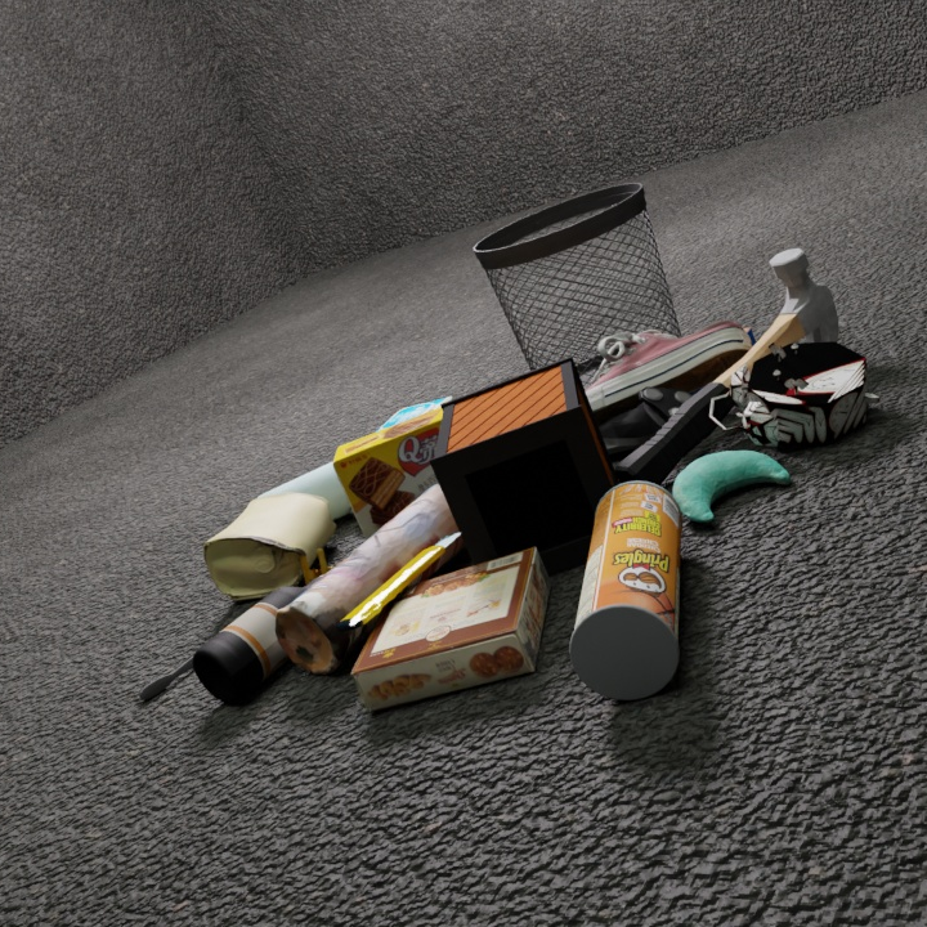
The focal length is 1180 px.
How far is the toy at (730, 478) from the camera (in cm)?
106.6
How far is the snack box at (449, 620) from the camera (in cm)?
98.1
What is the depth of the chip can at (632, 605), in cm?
90.3
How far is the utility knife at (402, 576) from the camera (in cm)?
104.5
